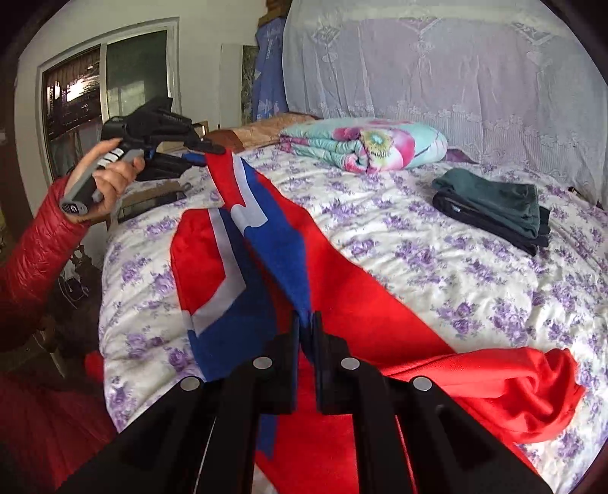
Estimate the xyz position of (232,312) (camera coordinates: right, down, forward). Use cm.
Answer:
(-6.9, 5.0, 21.0)

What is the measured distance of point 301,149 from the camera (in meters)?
0.68

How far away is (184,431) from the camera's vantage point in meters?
0.04

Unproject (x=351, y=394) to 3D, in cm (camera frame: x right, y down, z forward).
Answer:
(1.5, 4.5, 6.7)

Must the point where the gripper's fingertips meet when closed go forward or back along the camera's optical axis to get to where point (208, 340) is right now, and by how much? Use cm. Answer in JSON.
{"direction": "forward", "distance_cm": 5.1}

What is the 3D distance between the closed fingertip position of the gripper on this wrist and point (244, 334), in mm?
86

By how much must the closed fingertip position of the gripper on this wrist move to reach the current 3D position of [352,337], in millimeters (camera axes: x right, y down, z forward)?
(34, 21, 34)

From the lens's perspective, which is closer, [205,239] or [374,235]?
[205,239]

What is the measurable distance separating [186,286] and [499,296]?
371 millimetres

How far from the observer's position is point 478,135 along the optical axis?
538mm

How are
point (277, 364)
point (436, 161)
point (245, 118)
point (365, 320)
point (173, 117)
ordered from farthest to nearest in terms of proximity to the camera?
point (245, 118) → point (436, 161) → point (173, 117) → point (365, 320) → point (277, 364)

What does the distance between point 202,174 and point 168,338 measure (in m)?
0.53

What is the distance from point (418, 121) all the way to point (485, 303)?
2.549 ft

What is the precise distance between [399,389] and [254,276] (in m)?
0.21

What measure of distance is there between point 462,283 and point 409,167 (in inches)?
18.10

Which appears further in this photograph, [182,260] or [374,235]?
[374,235]

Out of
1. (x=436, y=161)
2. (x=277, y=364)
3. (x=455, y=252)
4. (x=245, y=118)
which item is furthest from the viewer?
(x=245, y=118)

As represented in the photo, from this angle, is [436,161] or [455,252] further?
[436,161]

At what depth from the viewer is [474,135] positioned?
21.68 inches

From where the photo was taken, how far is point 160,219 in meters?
0.37

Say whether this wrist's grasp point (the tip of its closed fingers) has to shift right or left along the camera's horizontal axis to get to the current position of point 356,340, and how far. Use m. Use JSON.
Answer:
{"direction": "right", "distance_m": 0.036}

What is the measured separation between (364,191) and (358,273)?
301 mm

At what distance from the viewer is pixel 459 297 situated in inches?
8.66

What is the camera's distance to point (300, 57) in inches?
33.96

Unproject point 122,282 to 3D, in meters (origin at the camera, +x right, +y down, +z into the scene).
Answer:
(-0.244, 0.031, 0.243)

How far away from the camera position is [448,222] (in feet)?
1.18

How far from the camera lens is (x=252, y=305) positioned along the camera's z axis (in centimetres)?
21.9
